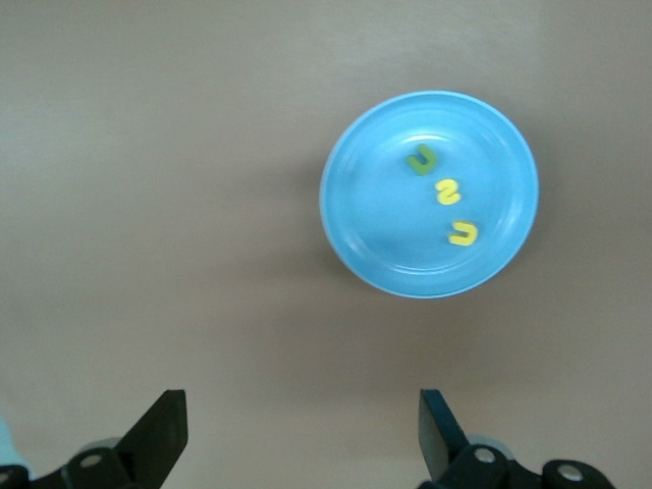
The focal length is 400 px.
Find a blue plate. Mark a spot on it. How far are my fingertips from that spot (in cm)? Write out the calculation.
Where the fingertips would meet: pixel (304, 398), depth ≈ 16.4 cm
Blue plate: pixel (429, 194), depth ≈ 37.6 cm
Ahead = object depth - fingertip depth = 37.6 - 16.4 = 21.2 cm
Right of the fingertips ≈ 10.6 cm
Down from the fingertips ≈ -11.4 cm
Total distance = sqrt(ahead^2 + right^2 + down^2) = sqrt(21.2^2 + 10.6^2 + (-11.4)^2) = 26.3 cm
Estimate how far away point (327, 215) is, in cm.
38.1
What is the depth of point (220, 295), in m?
0.454
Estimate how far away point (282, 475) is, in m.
0.541
